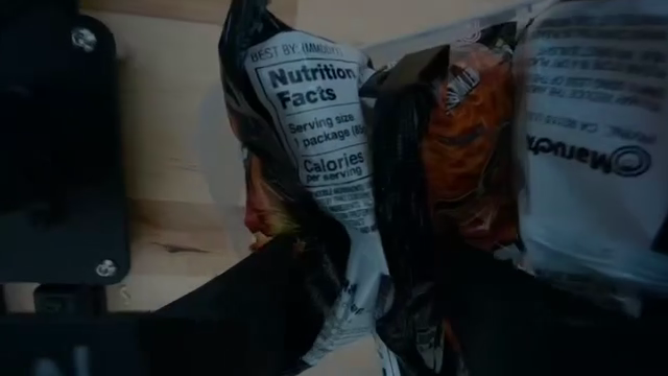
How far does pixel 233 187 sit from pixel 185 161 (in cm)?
2.7

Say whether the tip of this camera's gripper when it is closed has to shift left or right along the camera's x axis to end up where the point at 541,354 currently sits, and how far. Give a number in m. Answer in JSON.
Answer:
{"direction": "right", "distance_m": 0.025}

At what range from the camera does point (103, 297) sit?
186 millimetres

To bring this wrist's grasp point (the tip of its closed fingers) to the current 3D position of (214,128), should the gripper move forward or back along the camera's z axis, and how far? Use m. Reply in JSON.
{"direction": "forward", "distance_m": 0.058}

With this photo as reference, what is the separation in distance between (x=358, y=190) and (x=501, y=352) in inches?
1.88

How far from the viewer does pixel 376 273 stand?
0.301ft

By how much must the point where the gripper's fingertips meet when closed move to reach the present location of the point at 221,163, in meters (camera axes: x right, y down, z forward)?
(-0.069, -0.033, 0.063)

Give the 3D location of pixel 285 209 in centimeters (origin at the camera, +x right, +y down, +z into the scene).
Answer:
(-1.4, 0.5, 9.4)

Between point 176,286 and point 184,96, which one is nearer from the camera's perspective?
point 184,96

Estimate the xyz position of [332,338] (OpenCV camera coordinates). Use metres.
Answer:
(-0.001, 0.042, 0.096)

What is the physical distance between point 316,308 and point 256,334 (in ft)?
0.083

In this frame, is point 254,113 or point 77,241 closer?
point 254,113

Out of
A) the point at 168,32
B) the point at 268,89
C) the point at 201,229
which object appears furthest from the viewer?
the point at 201,229

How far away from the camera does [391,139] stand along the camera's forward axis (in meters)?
0.085

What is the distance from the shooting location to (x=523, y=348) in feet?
0.206

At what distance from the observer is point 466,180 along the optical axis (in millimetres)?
94

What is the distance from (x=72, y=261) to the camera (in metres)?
0.159

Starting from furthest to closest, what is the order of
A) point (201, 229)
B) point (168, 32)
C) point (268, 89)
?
1. point (201, 229)
2. point (168, 32)
3. point (268, 89)

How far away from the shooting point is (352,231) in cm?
9.0

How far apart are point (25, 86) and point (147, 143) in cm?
4.9

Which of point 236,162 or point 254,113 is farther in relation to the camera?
point 236,162

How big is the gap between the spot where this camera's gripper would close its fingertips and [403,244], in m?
0.022

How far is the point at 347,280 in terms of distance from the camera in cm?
9.3

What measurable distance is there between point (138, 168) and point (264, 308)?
0.436 feet

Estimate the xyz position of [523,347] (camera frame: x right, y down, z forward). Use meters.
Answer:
(0.035, 0.029, 0.063)

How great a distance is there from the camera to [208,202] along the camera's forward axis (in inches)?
7.02
